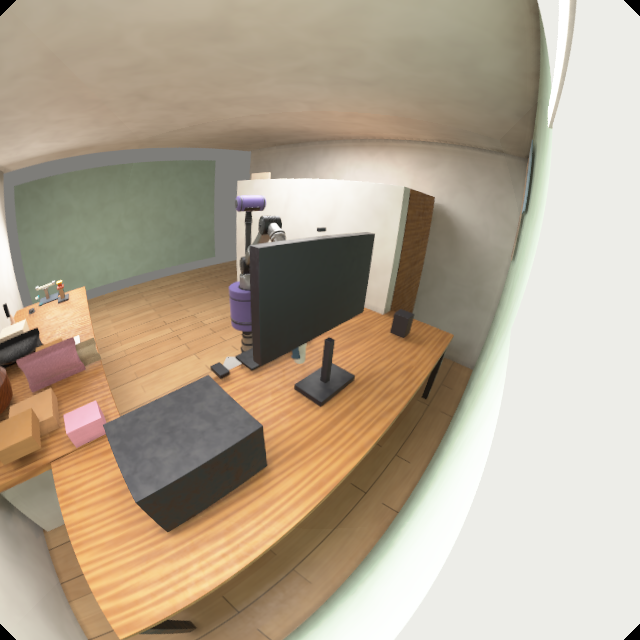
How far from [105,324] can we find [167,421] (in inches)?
145.45

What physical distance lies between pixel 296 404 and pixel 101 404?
1.149 metres

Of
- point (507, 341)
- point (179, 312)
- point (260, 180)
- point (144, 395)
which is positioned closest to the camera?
point (507, 341)

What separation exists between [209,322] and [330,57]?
11.292ft

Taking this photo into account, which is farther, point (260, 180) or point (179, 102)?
point (260, 180)

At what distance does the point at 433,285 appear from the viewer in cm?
309.0

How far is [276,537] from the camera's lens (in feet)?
2.372

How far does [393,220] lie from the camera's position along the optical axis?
2.106 meters

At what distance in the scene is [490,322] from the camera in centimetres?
272.2

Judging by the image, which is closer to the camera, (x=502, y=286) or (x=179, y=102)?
(x=179, y=102)

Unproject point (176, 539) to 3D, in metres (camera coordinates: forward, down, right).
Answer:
(0.630, 0.797, -0.521)

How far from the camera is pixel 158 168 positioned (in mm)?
4598

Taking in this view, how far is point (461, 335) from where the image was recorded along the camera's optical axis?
9.916 feet

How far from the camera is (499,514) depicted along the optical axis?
0.281ft

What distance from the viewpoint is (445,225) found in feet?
9.007

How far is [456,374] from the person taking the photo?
9.623 feet

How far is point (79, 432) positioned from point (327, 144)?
4.223 m

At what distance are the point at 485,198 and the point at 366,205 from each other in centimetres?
144.3

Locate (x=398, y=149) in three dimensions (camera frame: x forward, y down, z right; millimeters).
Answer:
(2752, -2132, 982)

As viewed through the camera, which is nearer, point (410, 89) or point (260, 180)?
point (410, 89)

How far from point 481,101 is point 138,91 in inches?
92.74

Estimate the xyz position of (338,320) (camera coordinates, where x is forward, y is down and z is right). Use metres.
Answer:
(1.542, 0.003, 0.108)

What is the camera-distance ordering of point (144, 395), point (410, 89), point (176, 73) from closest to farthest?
point (176, 73)
point (410, 89)
point (144, 395)
